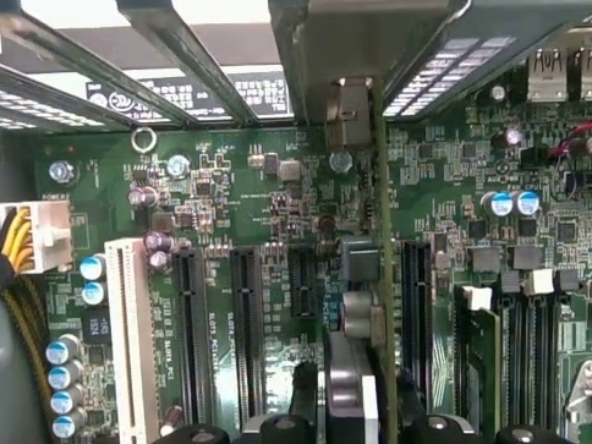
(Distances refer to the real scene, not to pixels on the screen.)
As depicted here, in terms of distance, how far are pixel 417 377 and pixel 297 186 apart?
81 millimetres

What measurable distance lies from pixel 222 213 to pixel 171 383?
0.216ft

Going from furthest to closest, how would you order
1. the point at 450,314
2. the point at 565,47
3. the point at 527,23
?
1. the point at 450,314
2. the point at 565,47
3. the point at 527,23

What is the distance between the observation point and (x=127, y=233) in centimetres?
17.8

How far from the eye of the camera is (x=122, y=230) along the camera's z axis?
178mm

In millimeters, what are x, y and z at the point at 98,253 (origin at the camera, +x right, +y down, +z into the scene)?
(-71, 12, 178)

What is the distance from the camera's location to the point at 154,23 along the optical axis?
0.07 metres

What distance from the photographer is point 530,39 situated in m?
0.08

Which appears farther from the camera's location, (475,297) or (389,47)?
(475,297)

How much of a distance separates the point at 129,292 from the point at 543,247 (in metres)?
0.15

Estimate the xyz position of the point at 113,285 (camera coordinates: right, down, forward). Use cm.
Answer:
(-6.2, 2.2, 16.6)

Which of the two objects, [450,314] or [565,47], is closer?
[565,47]

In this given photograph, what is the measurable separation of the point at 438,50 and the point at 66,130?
132 mm

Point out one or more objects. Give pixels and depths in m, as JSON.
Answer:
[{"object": "green motherboard", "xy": [240, 204], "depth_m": 0.176}, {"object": "gpu", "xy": [351, 417], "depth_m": 0.106}]

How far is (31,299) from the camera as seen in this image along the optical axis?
174mm

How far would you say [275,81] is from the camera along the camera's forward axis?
172 mm

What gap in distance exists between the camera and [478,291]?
15.5 cm

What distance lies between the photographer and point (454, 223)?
173 millimetres
